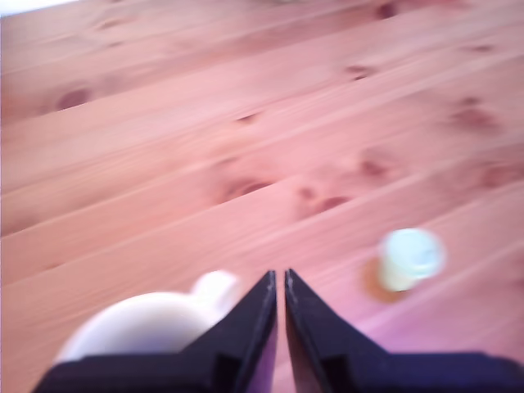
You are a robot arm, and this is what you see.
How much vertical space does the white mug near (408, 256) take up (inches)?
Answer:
around 1.7 in
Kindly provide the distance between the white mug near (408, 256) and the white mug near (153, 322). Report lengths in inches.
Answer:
around 6.4 in
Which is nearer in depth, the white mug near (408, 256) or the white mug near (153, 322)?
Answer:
the white mug near (153, 322)
